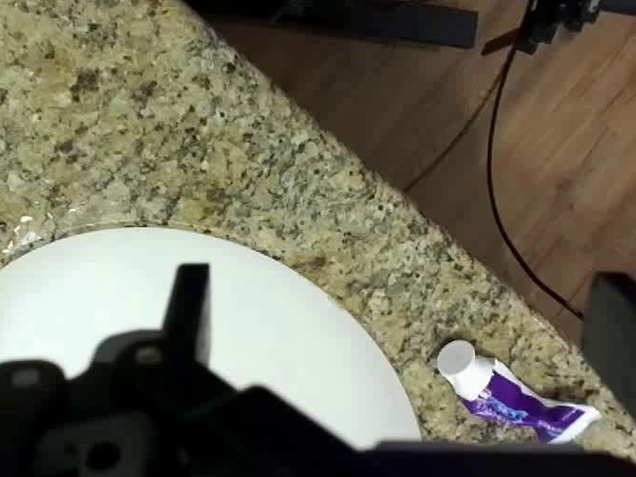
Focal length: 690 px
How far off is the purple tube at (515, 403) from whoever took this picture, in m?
Close to 0.567 m.

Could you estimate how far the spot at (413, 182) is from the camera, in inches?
57.0 in or so.

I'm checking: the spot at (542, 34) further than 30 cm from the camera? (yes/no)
Yes

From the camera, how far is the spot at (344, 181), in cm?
53.4 cm.

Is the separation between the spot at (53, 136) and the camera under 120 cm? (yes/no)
Yes

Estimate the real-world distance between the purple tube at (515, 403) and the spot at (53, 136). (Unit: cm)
Approximately 41.2 cm.

